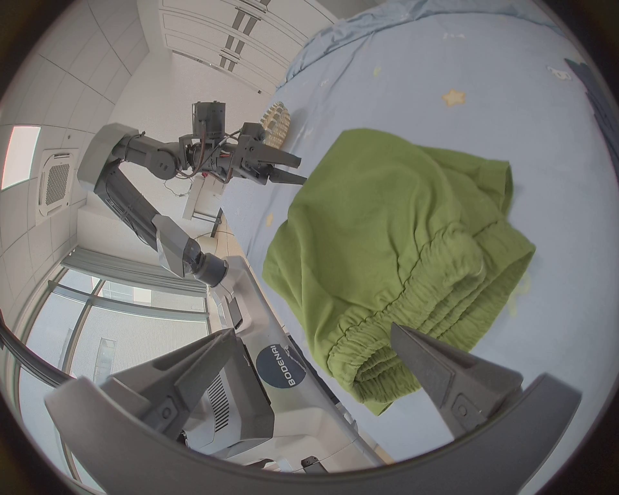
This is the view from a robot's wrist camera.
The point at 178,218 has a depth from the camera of 2.81 m.
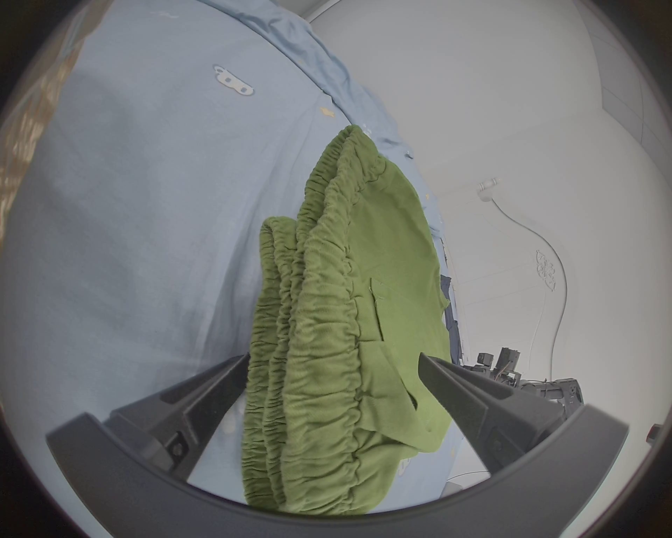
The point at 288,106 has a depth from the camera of 0.17 m.
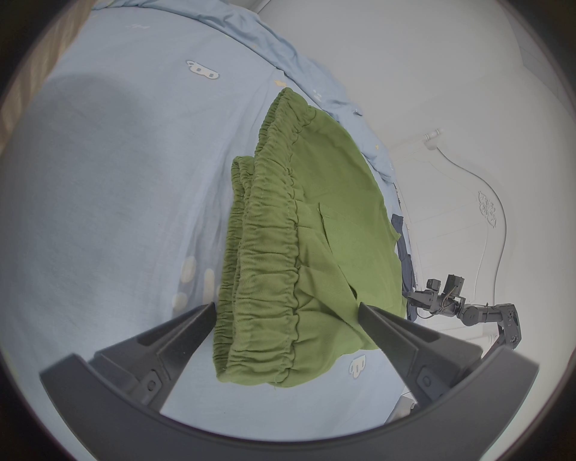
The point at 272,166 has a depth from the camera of 0.09 m.
